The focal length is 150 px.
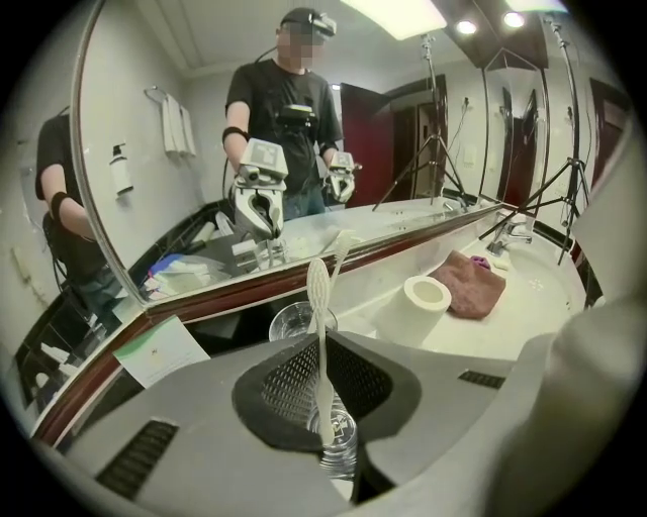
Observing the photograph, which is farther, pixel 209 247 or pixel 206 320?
pixel 209 247

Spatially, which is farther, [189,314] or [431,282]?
[431,282]

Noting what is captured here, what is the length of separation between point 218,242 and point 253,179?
18.68 inches

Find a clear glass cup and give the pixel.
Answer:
[336, 444]

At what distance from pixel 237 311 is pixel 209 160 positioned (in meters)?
1.507

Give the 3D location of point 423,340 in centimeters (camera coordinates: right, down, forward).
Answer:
(17.2, 14.2, 20.6)

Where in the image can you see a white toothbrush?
[318,292]

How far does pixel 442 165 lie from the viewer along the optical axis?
554 millimetres

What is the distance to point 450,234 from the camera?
0.329 metres

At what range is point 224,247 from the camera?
55.0cm

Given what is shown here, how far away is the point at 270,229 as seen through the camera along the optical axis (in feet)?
0.845

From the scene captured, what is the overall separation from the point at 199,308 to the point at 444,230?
49.6 centimetres

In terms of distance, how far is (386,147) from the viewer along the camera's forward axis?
58.13 inches

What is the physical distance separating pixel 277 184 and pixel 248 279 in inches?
8.34

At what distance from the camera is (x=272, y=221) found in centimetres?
26.8

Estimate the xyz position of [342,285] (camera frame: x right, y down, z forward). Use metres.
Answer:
(0.036, 0.047, 0.238)

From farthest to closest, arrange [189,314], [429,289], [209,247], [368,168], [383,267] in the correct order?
[368,168], [209,247], [383,267], [429,289], [189,314]

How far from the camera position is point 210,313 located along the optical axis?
16.3cm

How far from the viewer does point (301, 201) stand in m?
0.777
